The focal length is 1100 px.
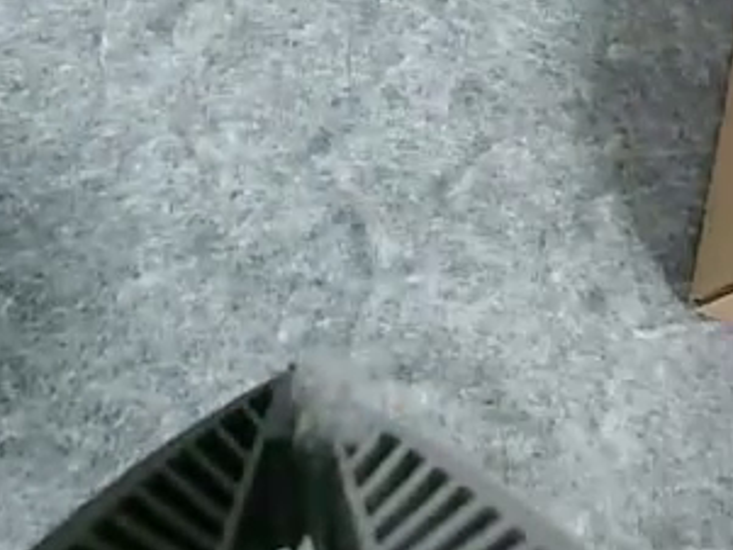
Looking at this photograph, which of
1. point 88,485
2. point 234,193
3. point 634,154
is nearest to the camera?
point 88,485

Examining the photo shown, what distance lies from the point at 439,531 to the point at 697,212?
0.143 m

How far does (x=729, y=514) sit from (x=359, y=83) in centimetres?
10.6

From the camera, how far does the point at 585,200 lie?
216 mm

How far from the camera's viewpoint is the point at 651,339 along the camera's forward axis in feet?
0.686

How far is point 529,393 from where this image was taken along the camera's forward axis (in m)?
0.199

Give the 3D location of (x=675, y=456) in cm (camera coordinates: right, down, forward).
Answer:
(5.7, 3.3, 20.2)

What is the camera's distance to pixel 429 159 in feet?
0.692

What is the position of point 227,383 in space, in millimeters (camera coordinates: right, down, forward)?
(-23, 18, 186)

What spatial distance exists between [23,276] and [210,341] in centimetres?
3.3

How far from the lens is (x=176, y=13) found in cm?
20.8

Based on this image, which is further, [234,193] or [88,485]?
[234,193]

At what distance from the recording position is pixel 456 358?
198 millimetres

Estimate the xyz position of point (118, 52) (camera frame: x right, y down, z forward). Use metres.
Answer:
(-0.046, -0.041, 0.202)

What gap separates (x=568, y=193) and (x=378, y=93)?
0.042 metres

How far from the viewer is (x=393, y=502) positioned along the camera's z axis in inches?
4.05

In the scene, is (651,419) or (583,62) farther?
(583,62)

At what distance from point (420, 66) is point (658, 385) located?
7.7cm

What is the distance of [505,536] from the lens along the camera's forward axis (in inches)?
3.76

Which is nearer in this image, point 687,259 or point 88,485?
point 88,485

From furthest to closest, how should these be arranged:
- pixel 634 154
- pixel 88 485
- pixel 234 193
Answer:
pixel 634 154
pixel 234 193
pixel 88 485

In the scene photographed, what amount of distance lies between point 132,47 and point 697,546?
137 millimetres

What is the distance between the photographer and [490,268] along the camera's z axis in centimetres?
20.6
